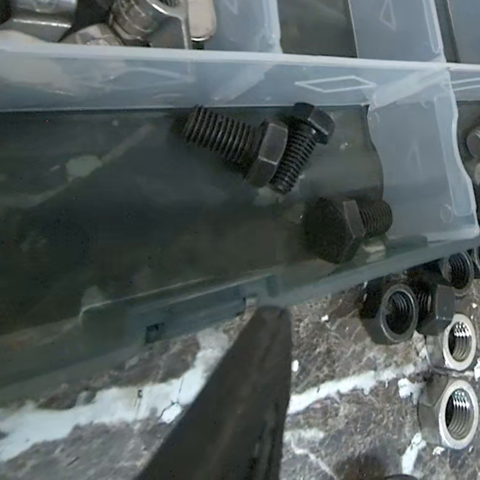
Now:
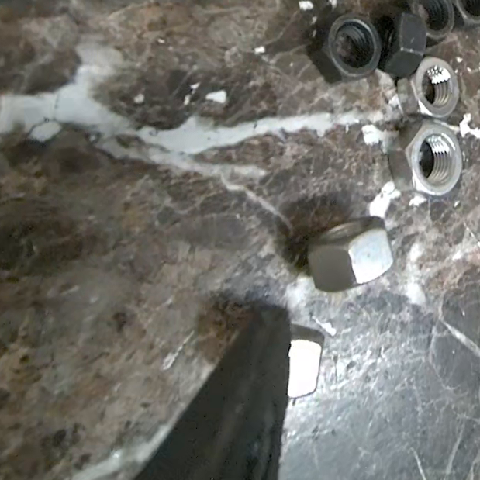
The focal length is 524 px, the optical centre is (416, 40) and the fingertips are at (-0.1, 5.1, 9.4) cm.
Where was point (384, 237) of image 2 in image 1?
out of view
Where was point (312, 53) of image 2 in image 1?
[364, 318]
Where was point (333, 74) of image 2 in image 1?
[380, 338]
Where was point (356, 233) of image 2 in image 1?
out of view
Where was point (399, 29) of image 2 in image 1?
[435, 298]
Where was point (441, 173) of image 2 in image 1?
[462, 425]
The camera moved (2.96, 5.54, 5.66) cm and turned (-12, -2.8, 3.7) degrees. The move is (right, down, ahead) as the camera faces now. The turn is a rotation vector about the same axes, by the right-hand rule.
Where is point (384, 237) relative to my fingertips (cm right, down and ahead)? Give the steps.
Match in image 1: out of view, so can't triangulate
Depth by eye ≈ 15.2 cm
Right of the camera ≈ -0.9 cm
Down from the camera ≈ 5.3 cm
Offset = (right, down, depth) - fingertips = (-0.9, 5.3, 15.2) - (-0.1, 5.1, 9.4) = (-0.8, 0.2, 5.8) cm
If I closed now, would that point be between the fingertips? no
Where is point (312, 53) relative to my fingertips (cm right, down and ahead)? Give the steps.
Match in image 1: (364, 318)
Lens distortion: small, but non-square pixels can throw off triangulation
Depth by eye ≈ 17.4 cm
Right of the camera = (x - centre x) * depth / focal length = (312 - 416) * 17.4 / 524 = -3.5 cm
Down from the camera = (y - centre y) * depth / focal length = (53 - 40) * 17.4 / 524 = 0.4 cm
Offset = (right, down, depth) - fingertips = (-3.5, 0.4, 17.4) - (-0.1, 5.1, 9.4) = (-3.4, -4.7, 8.0) cm
If I closed now, would that point be between the fingertips? no
